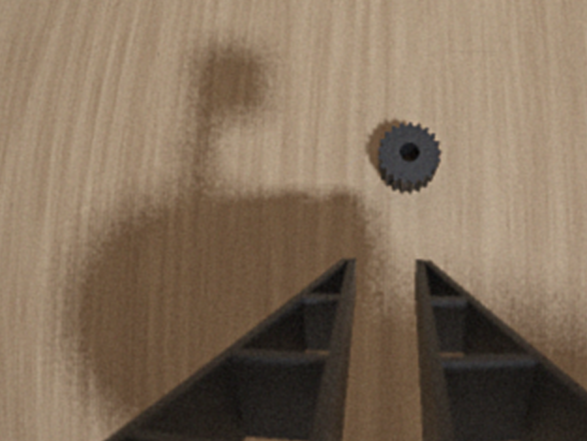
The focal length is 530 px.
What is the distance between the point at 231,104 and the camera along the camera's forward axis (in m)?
0.237

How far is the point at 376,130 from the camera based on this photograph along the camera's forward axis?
0.739ft

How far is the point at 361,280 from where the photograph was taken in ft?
0.713

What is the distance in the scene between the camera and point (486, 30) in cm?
22.4

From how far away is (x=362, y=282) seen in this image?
8.54 inches

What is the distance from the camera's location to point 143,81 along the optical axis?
0.809 feet

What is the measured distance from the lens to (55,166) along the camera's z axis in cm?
24.8

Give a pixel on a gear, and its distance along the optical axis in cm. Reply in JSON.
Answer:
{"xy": [411, 147], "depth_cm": 20.6}
